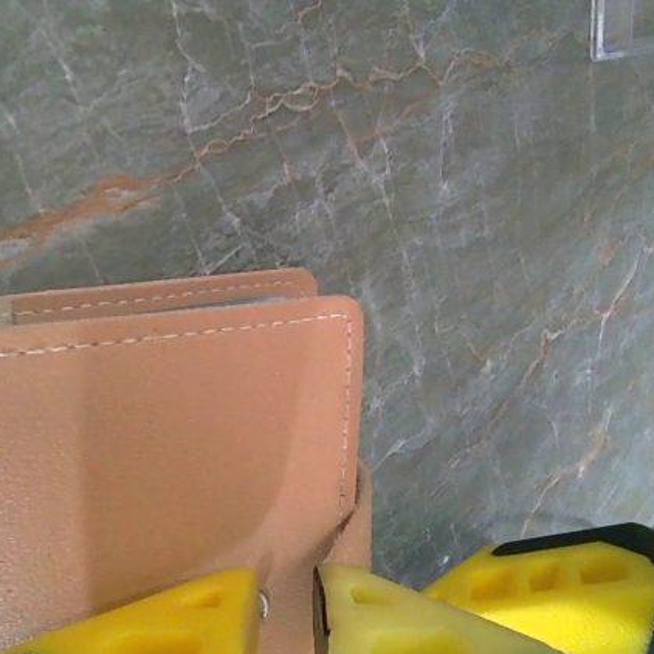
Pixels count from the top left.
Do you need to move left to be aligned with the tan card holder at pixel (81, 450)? Yes
